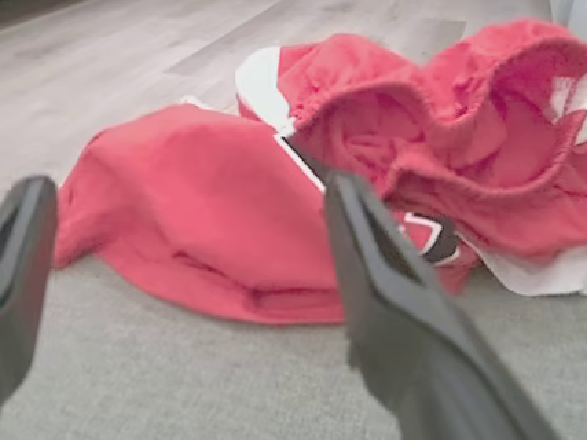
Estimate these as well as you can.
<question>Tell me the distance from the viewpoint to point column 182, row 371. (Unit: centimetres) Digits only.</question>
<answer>28.5</answer>
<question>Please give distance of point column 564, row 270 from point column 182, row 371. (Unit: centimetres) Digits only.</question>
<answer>17.6</answer>
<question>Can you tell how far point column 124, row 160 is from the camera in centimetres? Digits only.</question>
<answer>33.9</answer>
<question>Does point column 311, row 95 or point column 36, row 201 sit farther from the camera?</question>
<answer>point column 311, row 95</answer>
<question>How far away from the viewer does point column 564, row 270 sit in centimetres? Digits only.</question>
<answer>32.4</answer>
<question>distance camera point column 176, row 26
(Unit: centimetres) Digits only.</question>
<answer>230.5</answer>
